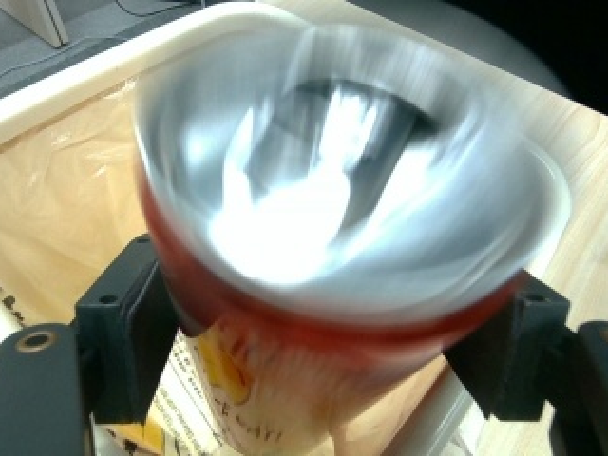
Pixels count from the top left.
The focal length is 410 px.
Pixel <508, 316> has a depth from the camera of 7.5 centimeters.
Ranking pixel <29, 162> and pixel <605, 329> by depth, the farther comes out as pixel <29, 162>.
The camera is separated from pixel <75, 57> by 137.9 centimeters.
